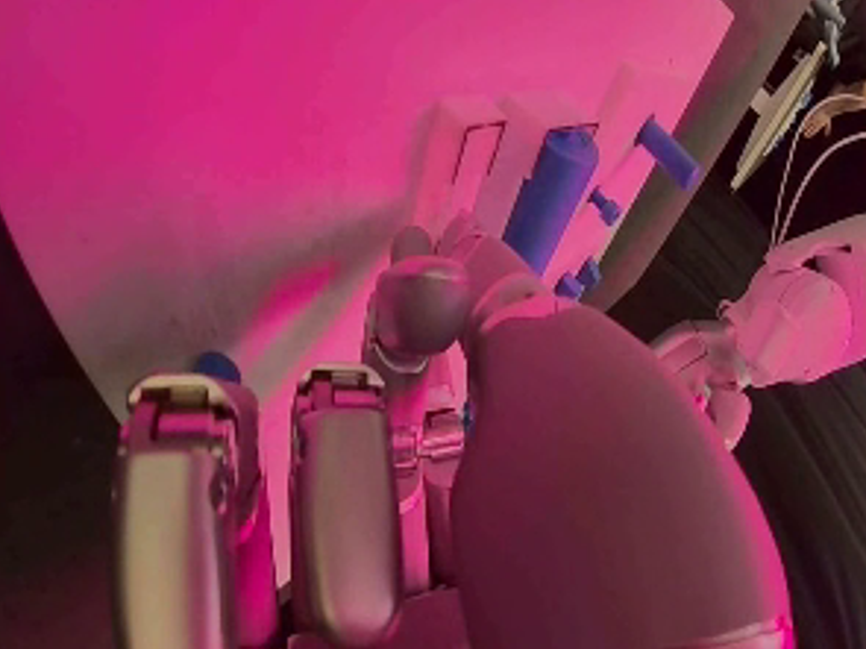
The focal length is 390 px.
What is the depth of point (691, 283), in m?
1.537
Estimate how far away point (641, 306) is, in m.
1.329
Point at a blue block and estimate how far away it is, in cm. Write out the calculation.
Pixel: (550, 195)
Endpoints: (523, 183), (574, 207)
Size in the image = √((574 - 523)² + (207 - 183)²) = 56 px
Real size ≈ 2.1 cm
Depth = focal length × real size / size in the image = 390 × 2.1 / 56 = 14.6 cm
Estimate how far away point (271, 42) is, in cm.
6.5
